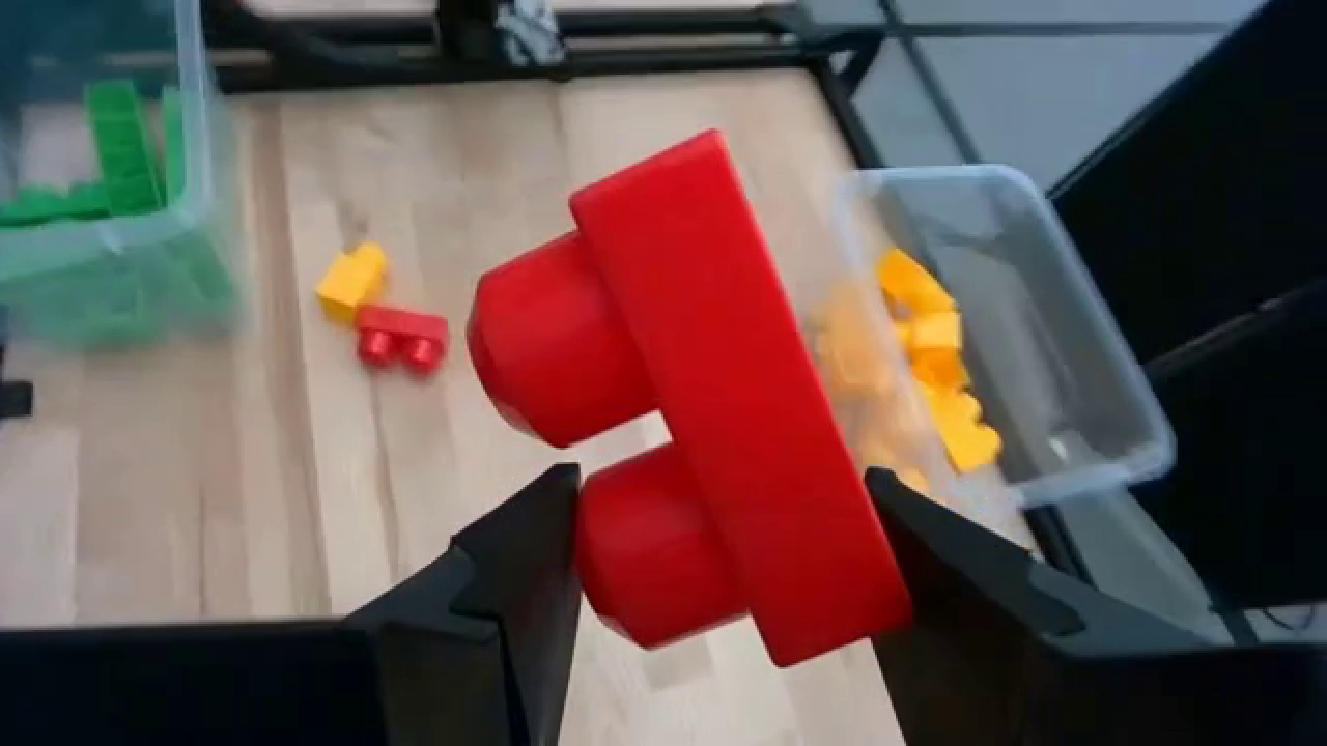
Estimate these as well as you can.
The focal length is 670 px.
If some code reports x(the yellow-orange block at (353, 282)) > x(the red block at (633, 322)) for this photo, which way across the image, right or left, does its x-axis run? left
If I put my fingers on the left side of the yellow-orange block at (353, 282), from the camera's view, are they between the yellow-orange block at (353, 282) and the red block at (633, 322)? no
